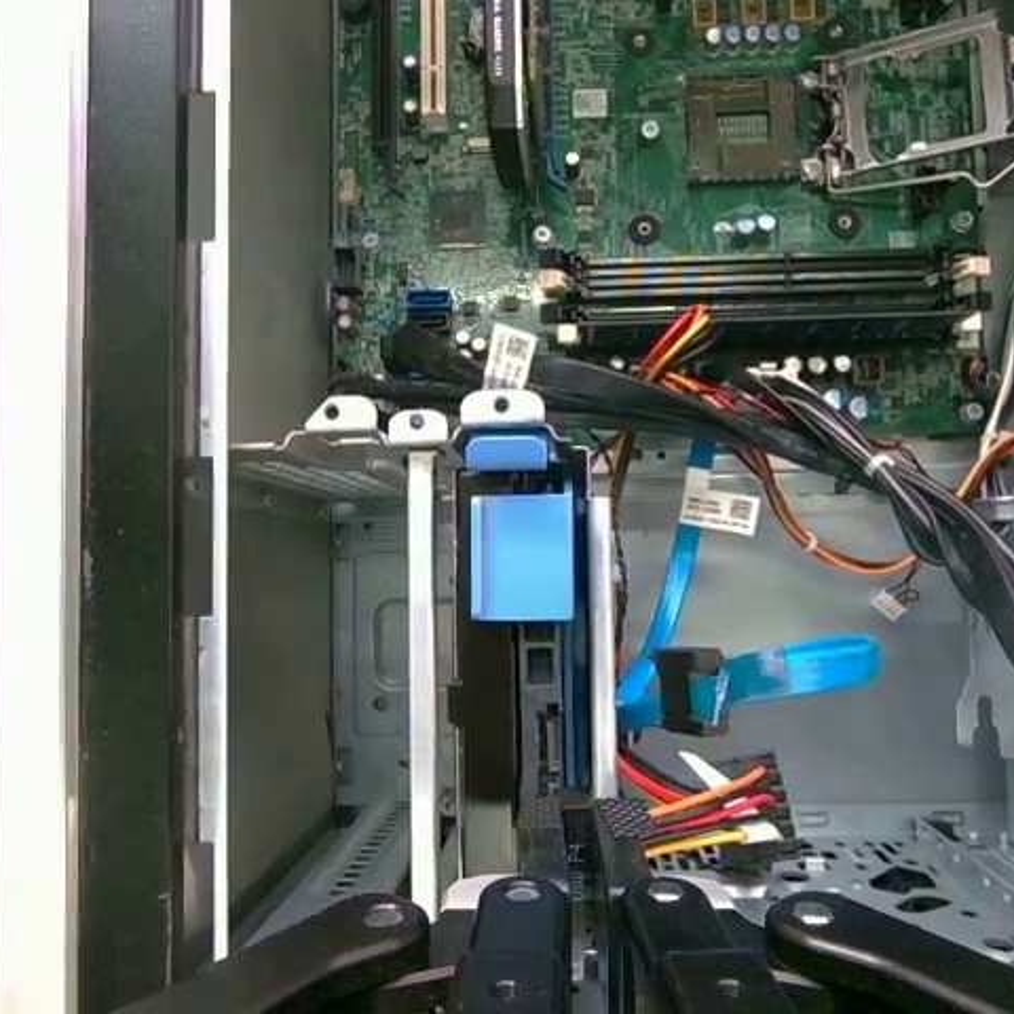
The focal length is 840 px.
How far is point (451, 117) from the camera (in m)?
0.324
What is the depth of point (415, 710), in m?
0.176
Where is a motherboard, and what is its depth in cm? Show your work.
Location: (569, 170)
Edge pixels: (336, 218), (979, 218)
Span in the image = 979 - 336 = 643 px
Actual span ~ 24.2 cm
Distance from the camera = focal length * actual span / span in the image = 840 * 24.2 / 643 = 31.6 cm
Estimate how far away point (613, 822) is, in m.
0.146
